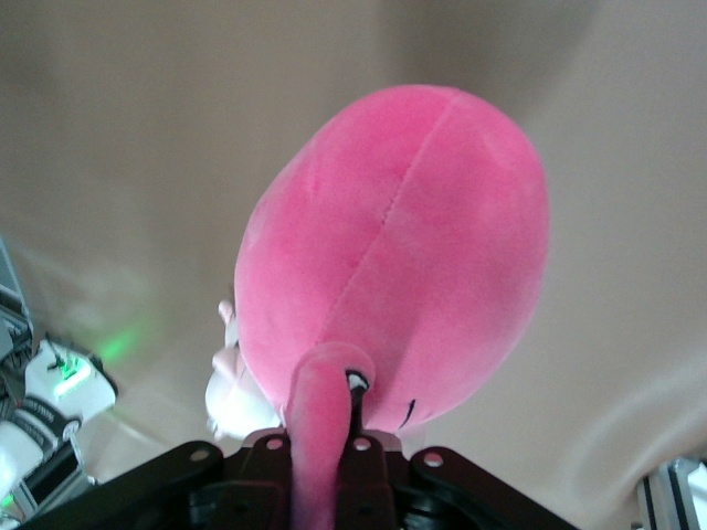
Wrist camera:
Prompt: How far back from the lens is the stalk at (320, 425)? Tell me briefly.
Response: Roughly 113mm from the viewpoint.

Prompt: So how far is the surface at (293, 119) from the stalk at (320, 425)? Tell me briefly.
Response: It comes to 391mm.

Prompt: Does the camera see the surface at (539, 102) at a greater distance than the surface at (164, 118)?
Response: no

